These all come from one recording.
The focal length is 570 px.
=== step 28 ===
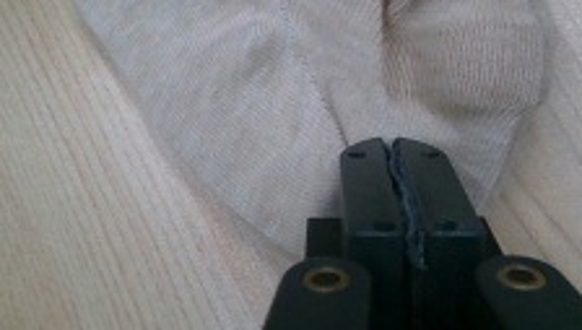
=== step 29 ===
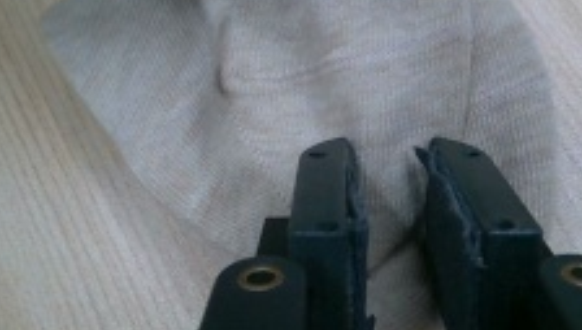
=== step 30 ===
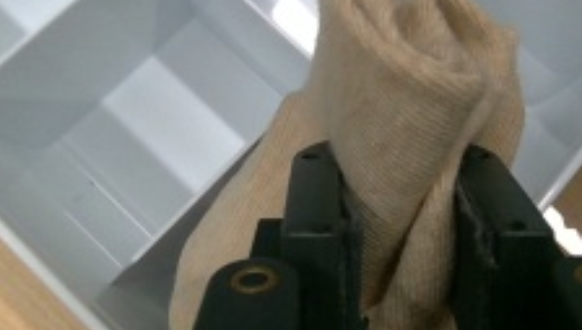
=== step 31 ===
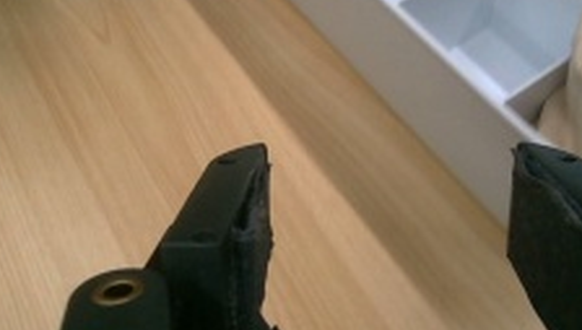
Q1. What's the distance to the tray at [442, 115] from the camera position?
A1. 21.4cm.

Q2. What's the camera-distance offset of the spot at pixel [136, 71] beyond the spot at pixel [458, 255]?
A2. 7.0cm.

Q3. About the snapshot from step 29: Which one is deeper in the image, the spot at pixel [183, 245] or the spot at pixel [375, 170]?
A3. The spot at pixel [183, 245].

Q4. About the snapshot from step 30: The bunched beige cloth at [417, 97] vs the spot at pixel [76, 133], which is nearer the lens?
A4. The bunched beige cloth at [417, 97].

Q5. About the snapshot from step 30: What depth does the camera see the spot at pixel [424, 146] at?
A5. 8.0cm.

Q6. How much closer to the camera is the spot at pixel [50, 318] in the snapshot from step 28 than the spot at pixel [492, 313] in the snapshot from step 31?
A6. 9.3cm.

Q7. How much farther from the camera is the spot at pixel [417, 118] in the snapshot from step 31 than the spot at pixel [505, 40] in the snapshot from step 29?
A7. 15.7cm.

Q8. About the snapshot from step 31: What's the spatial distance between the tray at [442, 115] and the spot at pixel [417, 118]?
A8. 3.0cm.

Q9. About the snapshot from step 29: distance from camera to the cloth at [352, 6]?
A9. 9.0cm.

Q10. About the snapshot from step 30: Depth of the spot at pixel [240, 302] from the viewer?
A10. 6.3cm.

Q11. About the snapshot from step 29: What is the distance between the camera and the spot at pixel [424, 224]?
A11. 8.7cm.

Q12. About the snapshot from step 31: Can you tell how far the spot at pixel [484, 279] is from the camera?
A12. 22.5cm.

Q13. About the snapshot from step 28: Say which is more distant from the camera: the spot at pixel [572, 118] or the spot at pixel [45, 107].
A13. The spot at pixel [45, 107].

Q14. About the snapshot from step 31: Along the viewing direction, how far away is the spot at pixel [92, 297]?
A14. 6.7cm.

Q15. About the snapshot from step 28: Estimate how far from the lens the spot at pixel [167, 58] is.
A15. 12.6cm.

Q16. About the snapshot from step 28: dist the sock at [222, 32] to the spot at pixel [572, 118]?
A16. 7.4cm.

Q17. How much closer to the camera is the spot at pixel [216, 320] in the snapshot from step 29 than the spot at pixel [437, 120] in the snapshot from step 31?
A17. 16.3cm.

